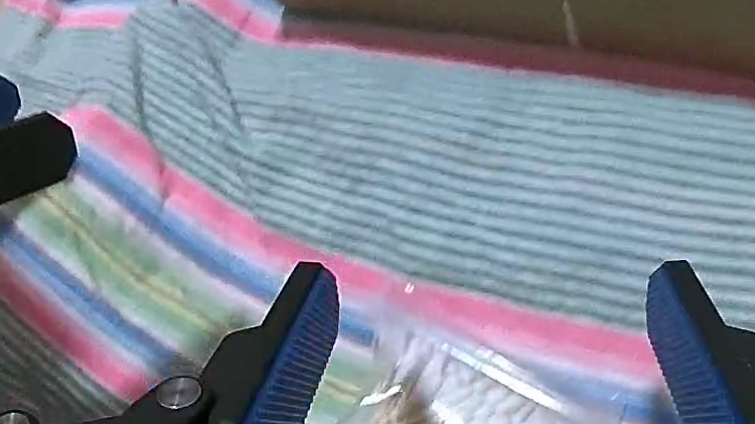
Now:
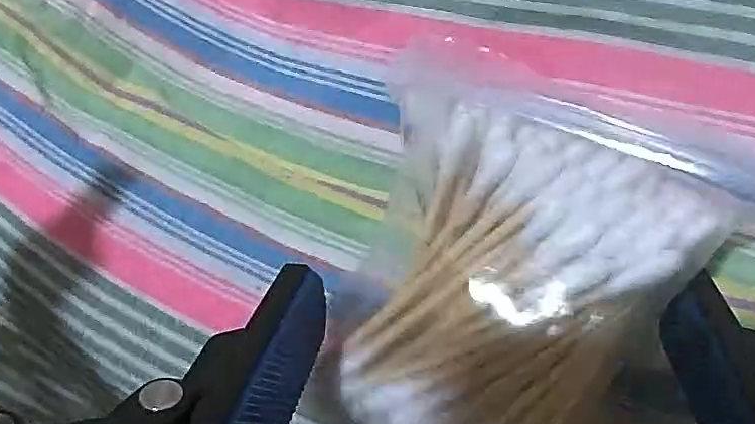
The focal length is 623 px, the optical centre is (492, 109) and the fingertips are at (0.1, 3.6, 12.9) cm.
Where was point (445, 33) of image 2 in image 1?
[382, 282]
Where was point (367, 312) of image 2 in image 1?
out of view
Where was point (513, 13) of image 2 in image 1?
[426, 275]
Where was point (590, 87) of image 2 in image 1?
[473, 333]
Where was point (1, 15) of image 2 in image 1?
[61, 216]
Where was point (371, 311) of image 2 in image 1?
out of view
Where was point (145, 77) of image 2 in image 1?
[170, 278]
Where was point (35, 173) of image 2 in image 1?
[92, 339]
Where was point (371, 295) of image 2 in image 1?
out of view
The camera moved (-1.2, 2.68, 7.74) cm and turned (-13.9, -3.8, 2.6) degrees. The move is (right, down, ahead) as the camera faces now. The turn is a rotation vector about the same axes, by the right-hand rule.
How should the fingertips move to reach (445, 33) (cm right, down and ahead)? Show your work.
Match in image 1: (382, 282)
Lens distortion: too large to triangulate
Estimated depth ≈ 14.1 cm
Right of the camera = (x - centre x) · depth / focal length = (445 - 492) · 14.1 / 623 = -1.1 cm
Down from the camera = (y - centre y) · depth / focal length = (33 - 109) · 14.1 / 623 = -1.7 cm
Offset = (right, down, depth) - fingertips = (-1.1, -1.7, 14.1) - (0.1, 3.6, 12.9) = (-1.2, -5.3, 1.2) cm
If I closed now, would that point be between the fingertips? no
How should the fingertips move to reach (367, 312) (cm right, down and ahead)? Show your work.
Match in image 1: out of view, so can't triangulate
Estimated depth ≈ 11.2 cm
Right of the camera ≈ -2.4 cm
Down from the camera ≈ 3.9 cm
Offset = (right, down, depth) - fingertips = (-2.4, 3.9, 11.2) - (0.1, 3.6, 12.9) = (-2.5, 0.3, -1.7) cm
If I closed now, would that point be between the fingertips? maybe
